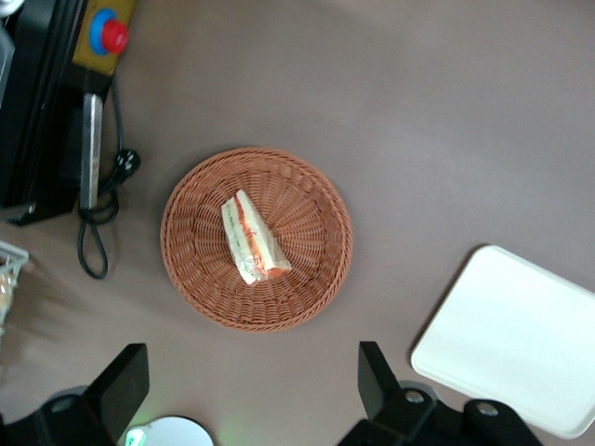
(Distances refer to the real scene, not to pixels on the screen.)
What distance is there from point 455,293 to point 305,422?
37.2cm

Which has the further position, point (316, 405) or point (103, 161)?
point (316, 405)

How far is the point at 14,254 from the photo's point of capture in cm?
60.5

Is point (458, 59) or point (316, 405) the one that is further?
point (316, 405)

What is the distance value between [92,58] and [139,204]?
0.225 meters

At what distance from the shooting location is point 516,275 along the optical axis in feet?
2.027

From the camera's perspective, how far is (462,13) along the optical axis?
53.4cm

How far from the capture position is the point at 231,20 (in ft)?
1.767

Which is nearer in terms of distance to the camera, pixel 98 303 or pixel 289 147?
pixel 289 147

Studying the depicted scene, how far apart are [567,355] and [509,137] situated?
0.410 m

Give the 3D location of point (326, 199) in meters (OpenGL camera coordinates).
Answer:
(0.040, 0.043, -0.544)

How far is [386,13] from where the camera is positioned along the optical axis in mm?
535

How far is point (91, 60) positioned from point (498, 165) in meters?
0.619

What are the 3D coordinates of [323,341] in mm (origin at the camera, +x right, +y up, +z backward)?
(41, -206, -652)

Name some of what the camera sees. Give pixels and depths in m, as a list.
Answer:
- sandwich [250,239]: 0.512 m
- basket [316,187]: 0.545 m

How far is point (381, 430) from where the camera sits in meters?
0.083

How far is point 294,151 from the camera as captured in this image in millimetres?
579

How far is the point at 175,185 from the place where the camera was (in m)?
0.591
